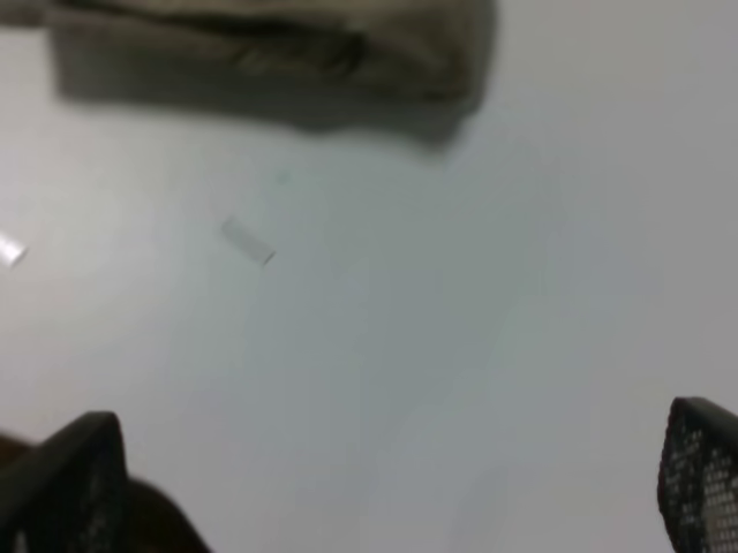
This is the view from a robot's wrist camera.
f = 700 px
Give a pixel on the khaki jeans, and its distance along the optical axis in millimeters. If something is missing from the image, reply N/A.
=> (278,39), 329 millimetres
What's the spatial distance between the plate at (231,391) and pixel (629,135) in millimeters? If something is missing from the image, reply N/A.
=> N/A
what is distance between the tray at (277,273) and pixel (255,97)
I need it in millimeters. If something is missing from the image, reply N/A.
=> N/A
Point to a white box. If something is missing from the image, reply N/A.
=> N/A
